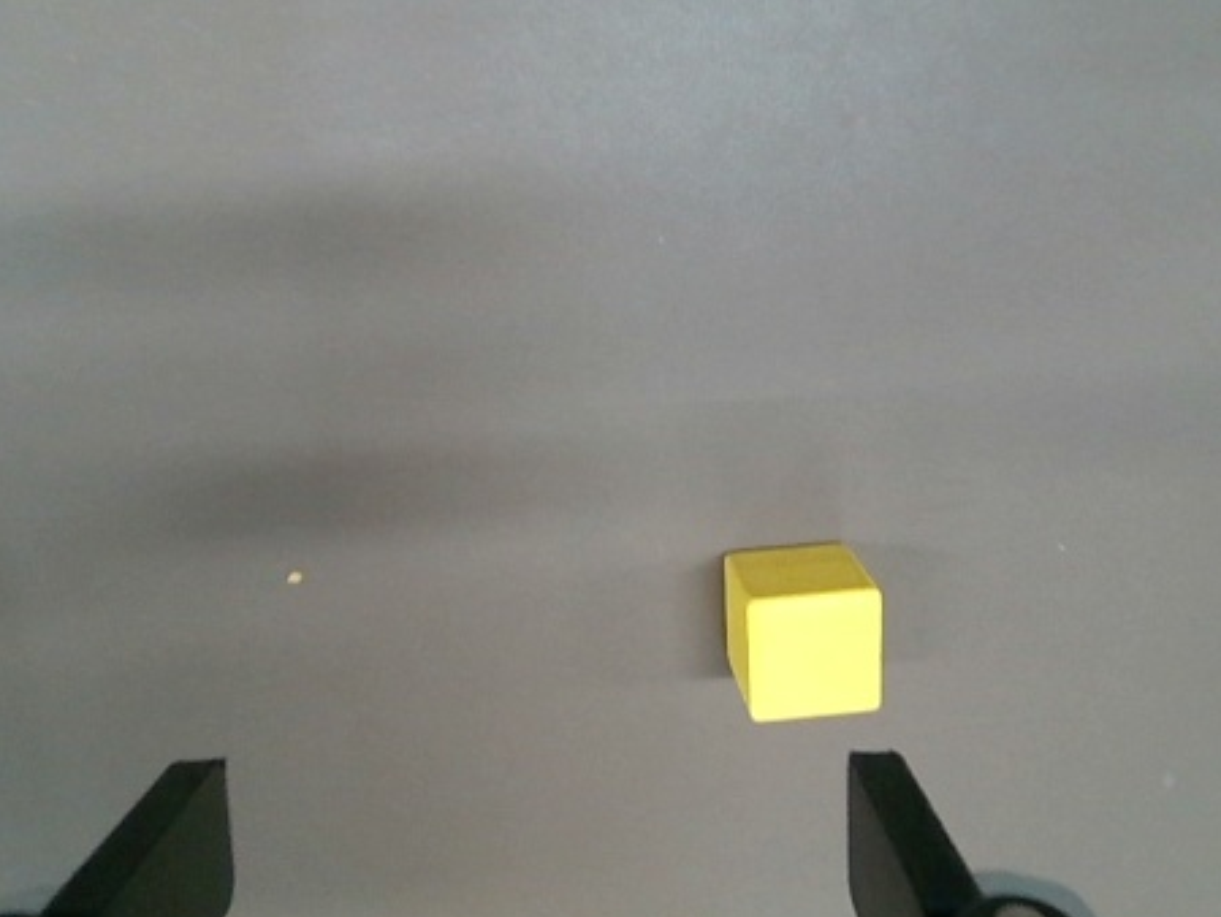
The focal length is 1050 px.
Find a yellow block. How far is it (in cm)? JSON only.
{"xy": [807, 628], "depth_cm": 38.0}
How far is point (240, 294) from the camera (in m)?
0.38
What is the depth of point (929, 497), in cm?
42.0
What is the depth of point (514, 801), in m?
0.44
